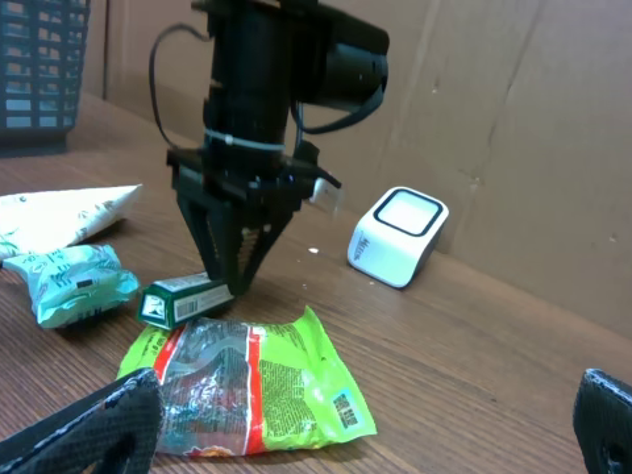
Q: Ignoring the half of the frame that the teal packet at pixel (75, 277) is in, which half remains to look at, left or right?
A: Right.
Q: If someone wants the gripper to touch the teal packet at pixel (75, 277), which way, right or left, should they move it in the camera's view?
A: Left.
